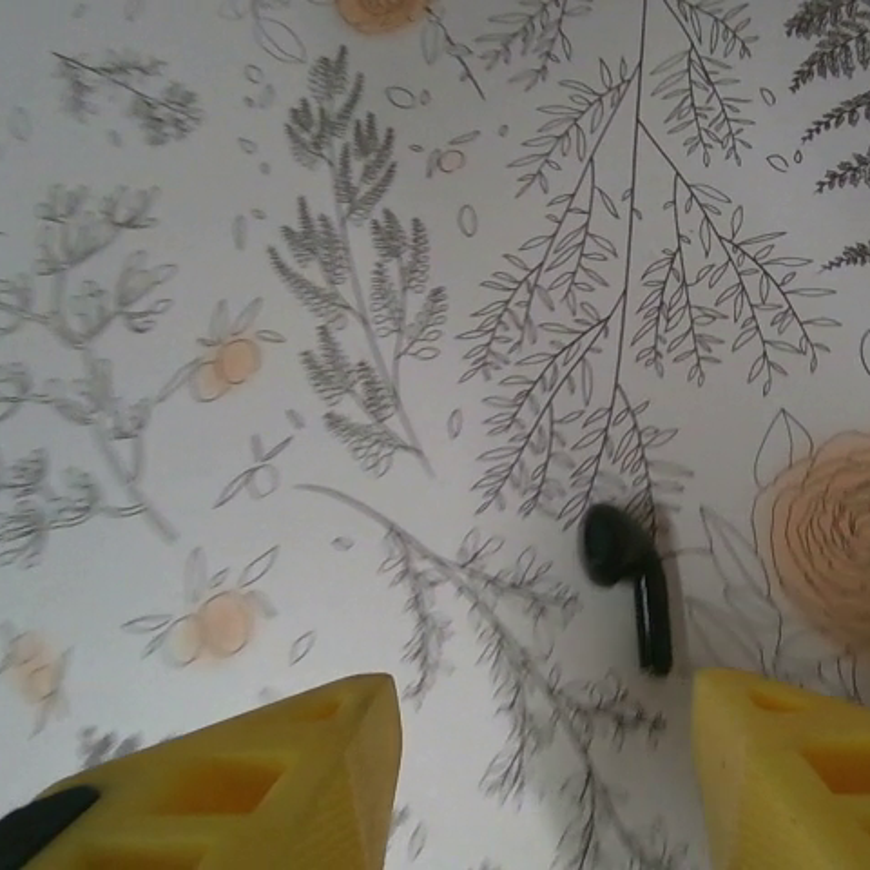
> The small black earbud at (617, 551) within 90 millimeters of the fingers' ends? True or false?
true
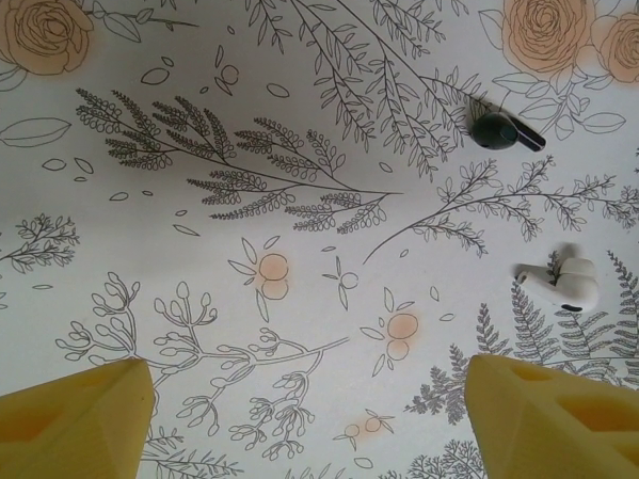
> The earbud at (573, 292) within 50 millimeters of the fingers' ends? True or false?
false
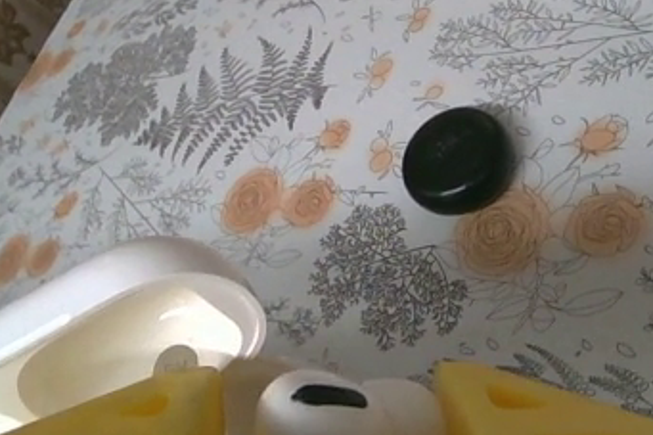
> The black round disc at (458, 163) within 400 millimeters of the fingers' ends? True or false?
true
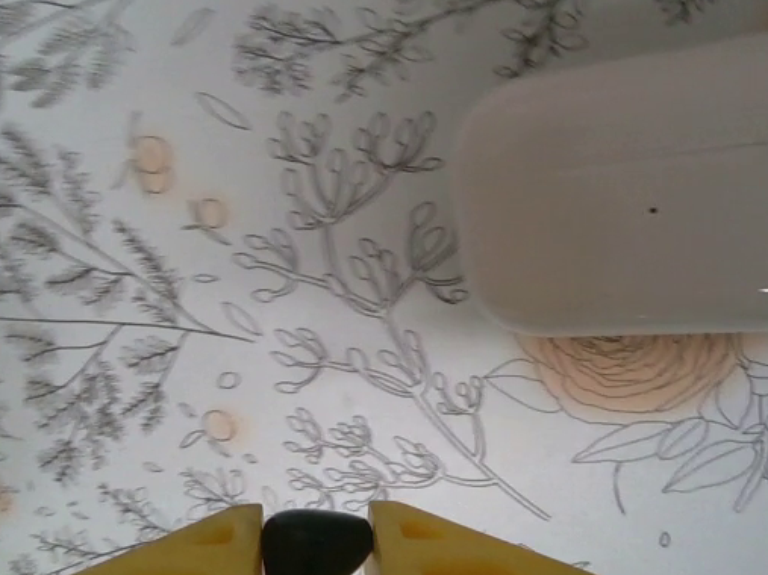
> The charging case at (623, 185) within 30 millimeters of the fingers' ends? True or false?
false
